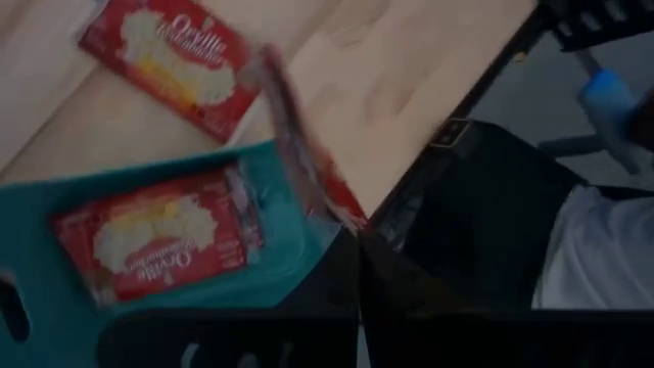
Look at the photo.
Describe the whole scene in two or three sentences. Red packets of Orville popcorn are seen from above, one lying in a teal bin and another on a light wooden surface, with a further blurry red packet near the gripper. Dark gripper parts fill the bottom of the view. On the right, past the edge of the table, there are dark and pale grey fabrics and a blue object.
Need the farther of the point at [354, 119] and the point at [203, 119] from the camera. the point at [354, 119]
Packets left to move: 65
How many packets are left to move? There are 65 packets left to move.
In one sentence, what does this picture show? It shows a gripper's view of red Orville popcorn packets in and around a teal bin on a wooden table.
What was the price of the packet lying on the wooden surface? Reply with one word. Unknown
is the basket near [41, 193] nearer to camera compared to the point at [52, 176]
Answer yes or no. yes
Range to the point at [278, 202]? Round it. 0.37 meters
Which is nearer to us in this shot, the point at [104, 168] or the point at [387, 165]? the point at [104, 168]
